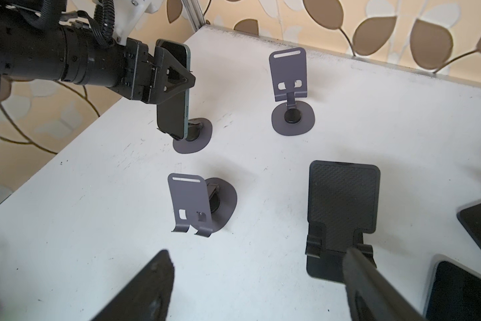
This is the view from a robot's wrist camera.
Side offset from my fingertips to the grey phone stand @ <205, 200>? left by 6.8 centimeters
Along the gripper's axis, how far is the round-based stand @ <304, 118> ahead of the jaws? 33.2 centimeters
What lateral correction lines the TCP up with the round-based stand @ <304, 118>? right by 9.3 centimeters
Would the hand remain short of the grey phone stand @ <205, 200> following a 7 centimeters forward move along its axis? True or false? true
